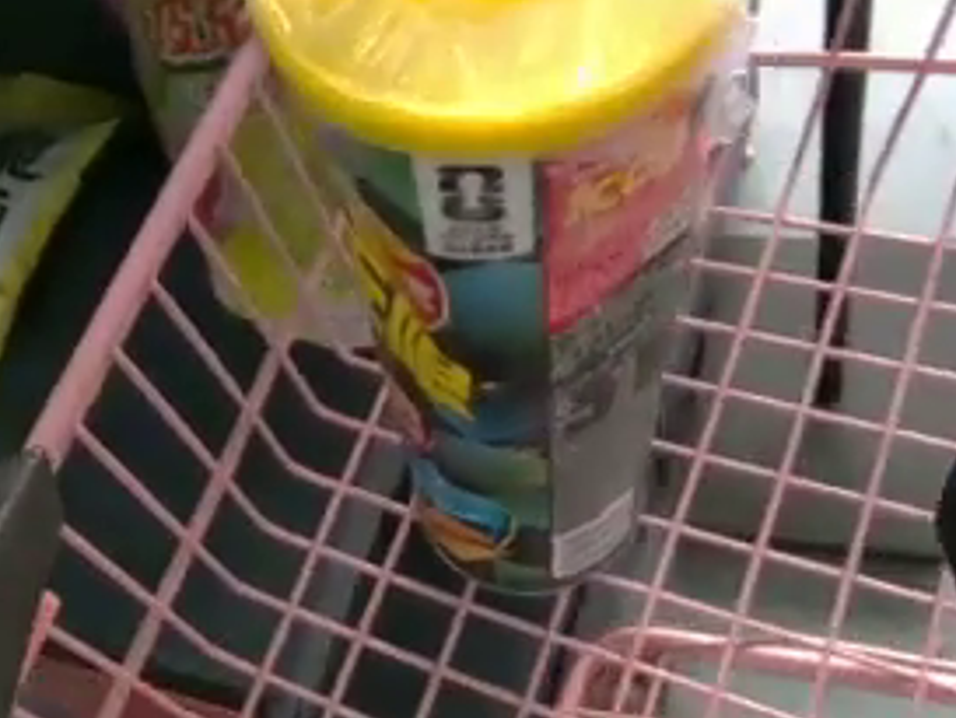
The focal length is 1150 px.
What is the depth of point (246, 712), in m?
0.444
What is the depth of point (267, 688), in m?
0.445
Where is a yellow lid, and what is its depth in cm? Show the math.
Location: (485, 22)
Edges: (257, 26), (726, 26)
Apparent span = 726 − 257 = 469 px
Physical span ≈ 6.1 cm
Depth = focal length × physical span ÷ apparent span = 1150 × 6.1 ÷ 469 = 15.0 cm
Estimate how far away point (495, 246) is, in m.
0.169
